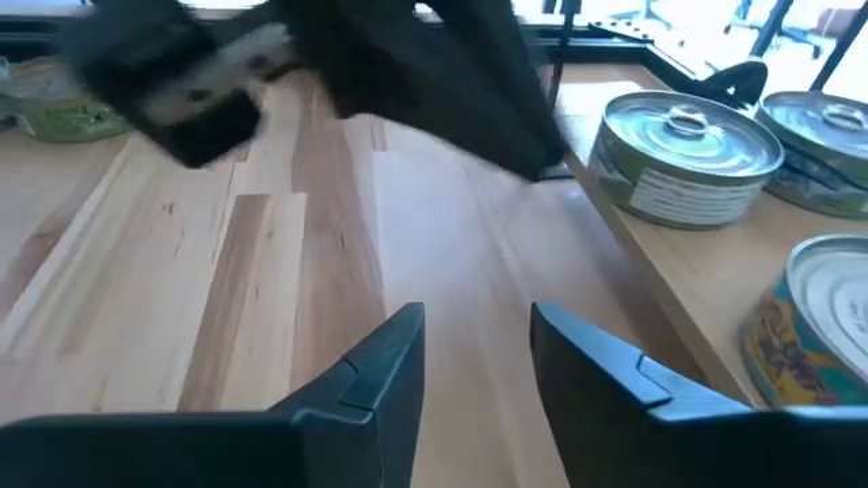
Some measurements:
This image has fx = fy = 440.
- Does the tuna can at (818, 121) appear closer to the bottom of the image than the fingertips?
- No.
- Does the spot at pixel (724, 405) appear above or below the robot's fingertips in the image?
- In the image, the spot at pixel (724, 405) is below the robot's fingertips.
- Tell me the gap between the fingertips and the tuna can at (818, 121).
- It's 248 millimeters.
